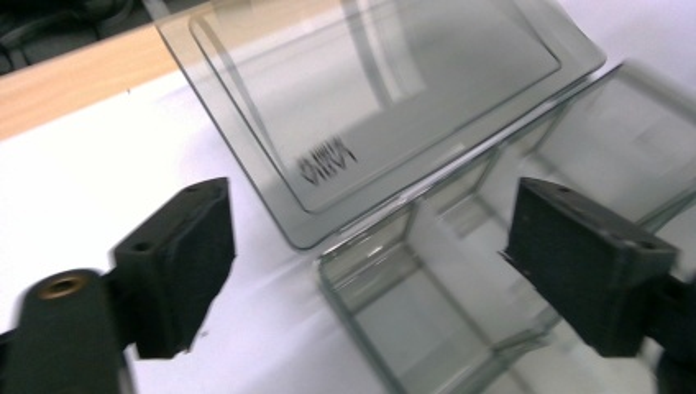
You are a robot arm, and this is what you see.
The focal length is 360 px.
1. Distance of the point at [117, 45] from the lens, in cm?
28.7cm.
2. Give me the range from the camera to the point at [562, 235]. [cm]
8.0cm.
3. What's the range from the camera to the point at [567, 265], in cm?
8.0cm.
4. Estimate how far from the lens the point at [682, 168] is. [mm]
184mm.
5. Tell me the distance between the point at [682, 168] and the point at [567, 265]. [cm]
16.6cm.
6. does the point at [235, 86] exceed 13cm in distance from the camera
Yes.
